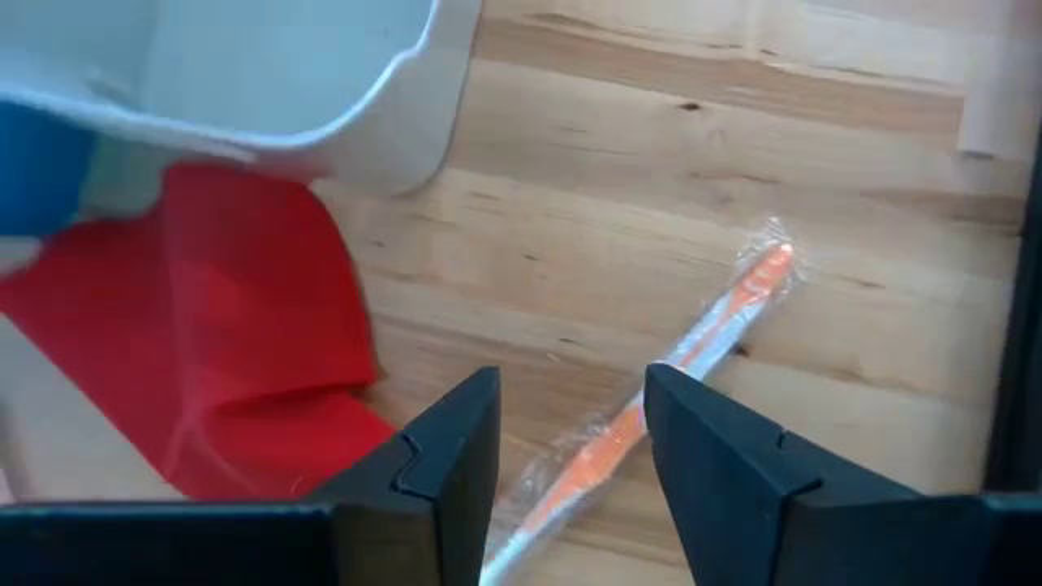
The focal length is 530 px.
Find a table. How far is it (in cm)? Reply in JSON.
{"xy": [684, 147], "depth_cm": 19.1}
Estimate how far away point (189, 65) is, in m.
0.20
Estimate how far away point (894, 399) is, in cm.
18.0
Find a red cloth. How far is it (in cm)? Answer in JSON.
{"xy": [214, 326], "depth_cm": 17.1}
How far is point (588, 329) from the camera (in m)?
0.19
